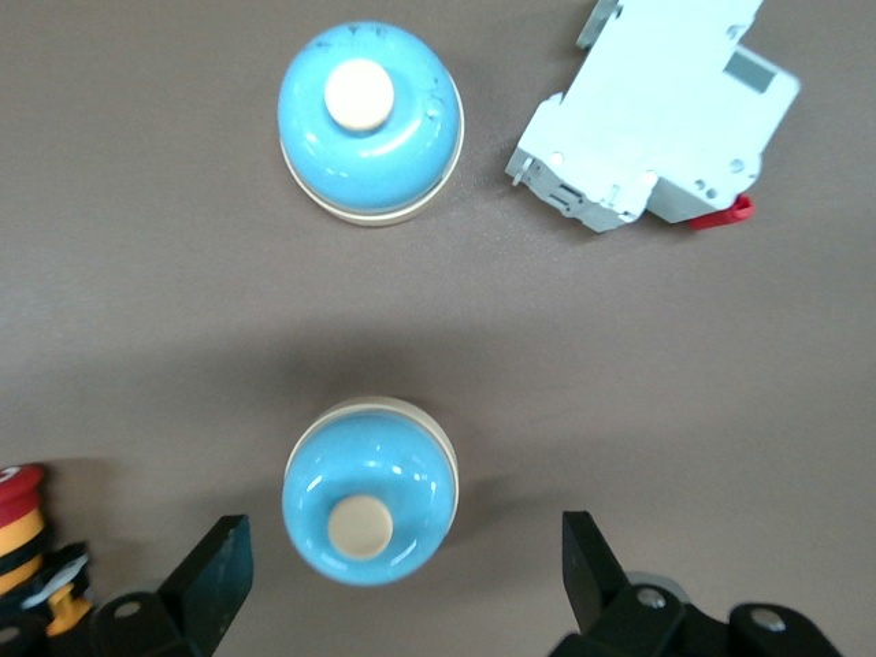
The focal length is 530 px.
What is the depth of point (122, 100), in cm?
19.0
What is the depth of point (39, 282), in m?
0.194
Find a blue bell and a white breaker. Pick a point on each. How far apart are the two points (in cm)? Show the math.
Blue bell: pixel (371, 490), depth ≈ 16.6 cm
White breaker: pixel (660, 115), depth ≈ 15.6 cm
Offset across the image ≈ 14.4 cm
Depth offset = 16.6 − 15.6 = 1.0 cm
Distance = √(offset across the image² + depth offset²) = √(14.4² + 1.0²) = 14.4 cm
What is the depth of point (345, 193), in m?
0.165
